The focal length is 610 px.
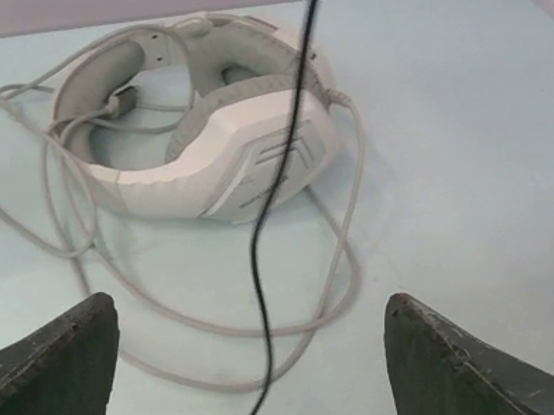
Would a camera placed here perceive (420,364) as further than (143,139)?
No

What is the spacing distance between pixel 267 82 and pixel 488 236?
20.8 centimetres

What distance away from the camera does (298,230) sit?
1.451ft

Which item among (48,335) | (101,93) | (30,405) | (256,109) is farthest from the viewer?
(101,93)

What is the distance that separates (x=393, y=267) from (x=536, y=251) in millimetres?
117

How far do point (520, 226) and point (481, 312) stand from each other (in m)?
0.098

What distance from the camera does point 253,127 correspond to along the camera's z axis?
0.371m

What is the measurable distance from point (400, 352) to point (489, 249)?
13.83 inches

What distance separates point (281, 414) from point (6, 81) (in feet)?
1.197

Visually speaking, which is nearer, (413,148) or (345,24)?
(413,148)

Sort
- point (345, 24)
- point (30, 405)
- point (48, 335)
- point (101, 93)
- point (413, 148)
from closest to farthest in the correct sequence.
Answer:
point (30, 405) < point (48, 335) < point (101, 93) < point (413, 148) < point (345, 24)

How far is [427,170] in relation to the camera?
0.508 m

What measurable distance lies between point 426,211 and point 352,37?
242 mm

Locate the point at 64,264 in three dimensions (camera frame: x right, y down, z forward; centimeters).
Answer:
(-13.9, 3.7, 39.1)

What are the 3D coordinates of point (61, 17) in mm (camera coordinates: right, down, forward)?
(-228, -200, 640)

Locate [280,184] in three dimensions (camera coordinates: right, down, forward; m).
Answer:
(0.002, -0.015, 0.402)

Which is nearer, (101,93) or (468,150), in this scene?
(101,93)

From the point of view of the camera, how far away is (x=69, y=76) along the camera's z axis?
0.453m

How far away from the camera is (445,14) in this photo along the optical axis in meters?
0.695

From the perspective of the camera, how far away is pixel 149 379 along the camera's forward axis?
0.345 meters

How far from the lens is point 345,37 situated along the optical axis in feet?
2.082

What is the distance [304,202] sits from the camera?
18.17 inches

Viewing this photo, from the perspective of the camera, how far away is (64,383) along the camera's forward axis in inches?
4.17
